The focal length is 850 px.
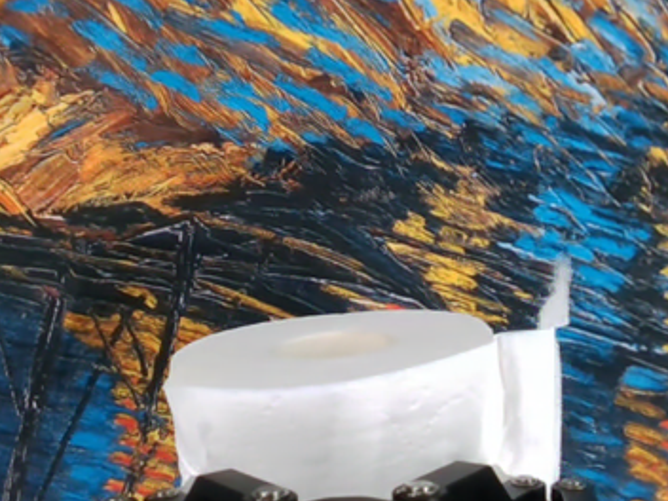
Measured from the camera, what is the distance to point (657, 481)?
41.0 cm

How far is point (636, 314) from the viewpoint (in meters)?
0.41

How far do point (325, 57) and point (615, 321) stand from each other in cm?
18.7

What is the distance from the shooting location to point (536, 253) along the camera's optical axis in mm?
408

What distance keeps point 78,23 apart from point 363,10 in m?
0.13

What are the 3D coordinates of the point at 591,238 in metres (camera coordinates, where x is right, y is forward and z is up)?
(0.124, 0.409, 0.006)

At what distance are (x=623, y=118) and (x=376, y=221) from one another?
0.425 feet

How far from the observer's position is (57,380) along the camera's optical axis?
391 mm

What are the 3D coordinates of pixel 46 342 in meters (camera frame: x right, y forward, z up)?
(-0.130, 0.390, -0.042)

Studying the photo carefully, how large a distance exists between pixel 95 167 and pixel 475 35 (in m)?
0.19

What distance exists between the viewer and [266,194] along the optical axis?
399mm

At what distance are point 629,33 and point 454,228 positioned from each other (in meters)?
0.13

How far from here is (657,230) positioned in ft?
1.35

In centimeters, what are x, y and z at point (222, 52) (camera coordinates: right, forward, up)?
(-5.1, 40.0, 9.2)

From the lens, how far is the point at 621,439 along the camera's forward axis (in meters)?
0.41

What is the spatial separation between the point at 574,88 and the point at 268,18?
5.86 inches

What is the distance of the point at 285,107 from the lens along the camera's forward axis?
1.312 feet

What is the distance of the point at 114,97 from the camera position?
0.40m
